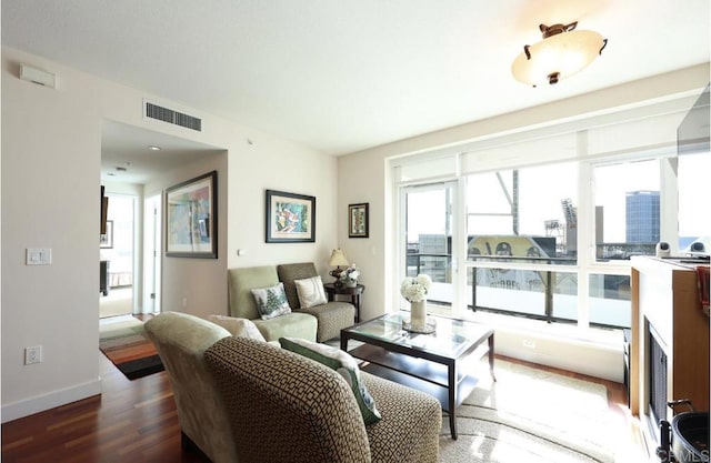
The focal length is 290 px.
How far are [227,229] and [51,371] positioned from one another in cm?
179

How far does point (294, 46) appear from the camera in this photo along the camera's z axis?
80.5 inches

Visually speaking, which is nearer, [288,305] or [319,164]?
[288,305]

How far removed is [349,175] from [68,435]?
389 centimetres

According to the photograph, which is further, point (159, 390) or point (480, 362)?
point (480, 362)

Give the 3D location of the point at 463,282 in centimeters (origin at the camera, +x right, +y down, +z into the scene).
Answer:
(136, 64, 368)

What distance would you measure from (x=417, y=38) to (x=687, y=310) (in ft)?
6.65

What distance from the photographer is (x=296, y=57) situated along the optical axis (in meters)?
2.17

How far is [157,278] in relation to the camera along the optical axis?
16.2 ft

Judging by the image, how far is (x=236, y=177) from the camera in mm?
3447

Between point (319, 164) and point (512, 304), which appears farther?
point (319, 164)

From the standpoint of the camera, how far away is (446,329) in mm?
2580

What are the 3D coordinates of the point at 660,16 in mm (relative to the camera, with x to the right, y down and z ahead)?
(1827, -1291, 1761)

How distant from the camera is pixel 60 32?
1929mm

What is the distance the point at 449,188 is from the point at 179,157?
349cm

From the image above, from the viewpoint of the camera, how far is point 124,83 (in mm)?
2574

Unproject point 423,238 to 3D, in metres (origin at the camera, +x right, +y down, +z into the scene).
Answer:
(0.96, 0.09, 4.11)

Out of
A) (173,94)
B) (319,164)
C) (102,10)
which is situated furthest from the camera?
(319,164)

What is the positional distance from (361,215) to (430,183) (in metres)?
1.09

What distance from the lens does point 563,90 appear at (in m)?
2.65

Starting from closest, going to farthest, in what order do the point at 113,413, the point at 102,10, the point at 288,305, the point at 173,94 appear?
1. the point at 102,10
2. the point at 113,413
3. the point at 173,94
4. the point at 288,305

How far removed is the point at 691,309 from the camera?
1203mm

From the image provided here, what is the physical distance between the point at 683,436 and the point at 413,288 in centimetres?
167
